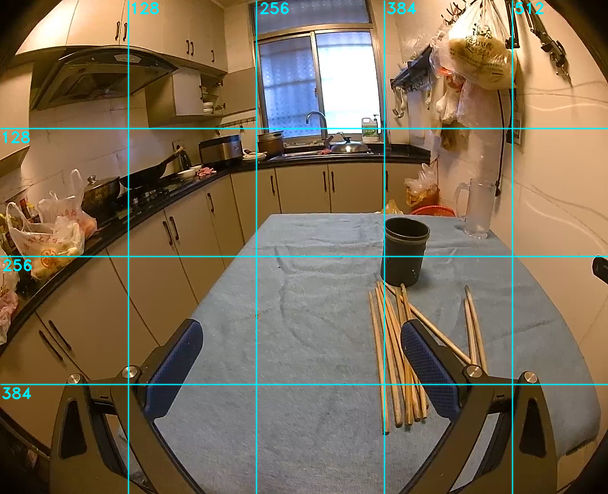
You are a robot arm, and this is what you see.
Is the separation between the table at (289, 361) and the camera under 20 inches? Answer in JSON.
{"estimate": true}
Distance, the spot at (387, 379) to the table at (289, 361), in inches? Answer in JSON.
{"estimate_in": 4.9}
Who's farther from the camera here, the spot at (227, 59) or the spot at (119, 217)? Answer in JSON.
{"estimate": "spot at (227, 59)"}
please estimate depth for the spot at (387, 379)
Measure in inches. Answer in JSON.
{"estimate_in": 9.3}
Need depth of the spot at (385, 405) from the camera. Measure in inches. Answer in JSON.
{"estimate_in": 8.1}
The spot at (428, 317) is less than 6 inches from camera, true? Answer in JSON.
{"estimate": false}
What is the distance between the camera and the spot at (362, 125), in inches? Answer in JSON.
{"estimate_in": 69.9}
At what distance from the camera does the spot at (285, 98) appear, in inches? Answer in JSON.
{"estimate_in": 73.3}
